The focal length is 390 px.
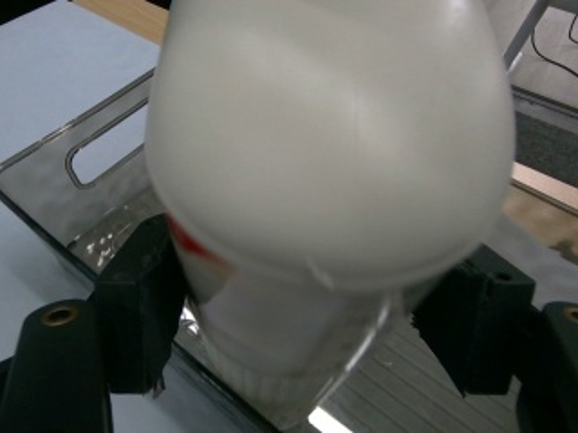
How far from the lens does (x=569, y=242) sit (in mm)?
195

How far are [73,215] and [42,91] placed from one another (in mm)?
161

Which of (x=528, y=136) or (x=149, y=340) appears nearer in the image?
(x=149, y=340)

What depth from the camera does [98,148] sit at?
27.7 centimetres

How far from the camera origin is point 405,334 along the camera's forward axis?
0.220m

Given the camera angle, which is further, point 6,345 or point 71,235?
point 71,235

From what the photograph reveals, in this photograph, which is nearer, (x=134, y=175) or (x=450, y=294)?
(x=450, y=294)

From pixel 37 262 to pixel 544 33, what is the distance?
2004mm

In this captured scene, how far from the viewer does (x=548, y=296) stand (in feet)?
0.721

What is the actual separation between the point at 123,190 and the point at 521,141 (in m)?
1.341

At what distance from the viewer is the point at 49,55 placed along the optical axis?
1.114 feet

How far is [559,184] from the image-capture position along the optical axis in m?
0.325

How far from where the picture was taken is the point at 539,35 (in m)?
1.640

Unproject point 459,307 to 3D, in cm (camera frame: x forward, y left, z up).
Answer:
(8.1, -3.4, -1.8)

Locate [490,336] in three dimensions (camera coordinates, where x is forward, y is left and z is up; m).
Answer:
(0.076, -0.037, -0.022)

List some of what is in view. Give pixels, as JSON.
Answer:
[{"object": "bottle", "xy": [327, 154]}]

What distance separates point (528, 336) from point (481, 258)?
1.6 cm

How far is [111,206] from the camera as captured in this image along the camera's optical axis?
23.9cm
